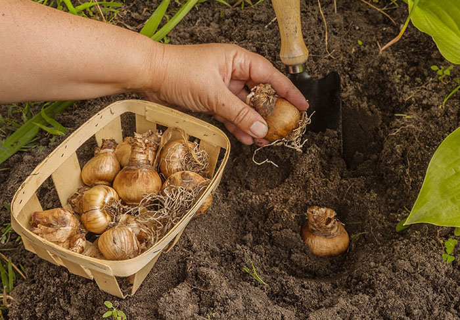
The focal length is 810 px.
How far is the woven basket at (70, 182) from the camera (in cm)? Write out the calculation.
Edges: (178, 110), (64, 267)
True span ≈ 17.7 cm
Apparent span = √((178 − 64)² + (267 − 110)²) = 194 px
Depth = focal length × true span ÷ apparent span = 810 × 17.7 ÷ 194 = 73.9 cm
